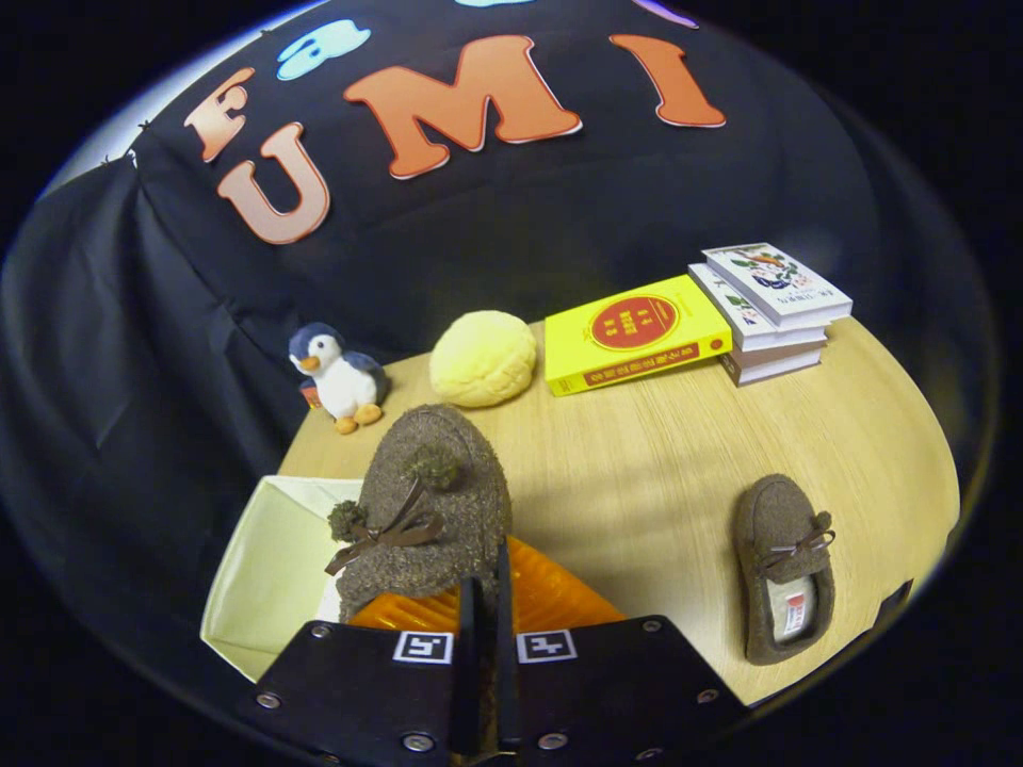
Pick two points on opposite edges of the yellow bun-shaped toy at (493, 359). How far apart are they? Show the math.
Actual size: about 16.0 cm
Opposite edges: (428, 359), (537, 359)
Size in pixels = 537 - 428 = 109 px
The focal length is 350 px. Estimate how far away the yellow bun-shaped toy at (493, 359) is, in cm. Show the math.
Depth = focal length * actual size / size in pixels = 350 * 16.0 / 109 = 51.4 cm
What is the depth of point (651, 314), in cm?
46.8
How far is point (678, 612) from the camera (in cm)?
23.0
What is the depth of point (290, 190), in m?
0.539
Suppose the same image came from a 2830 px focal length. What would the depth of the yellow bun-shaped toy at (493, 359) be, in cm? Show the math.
Depth = focal length * actual size / size in pixels = 2830 * 16.0 / 109 = 415.4 cm
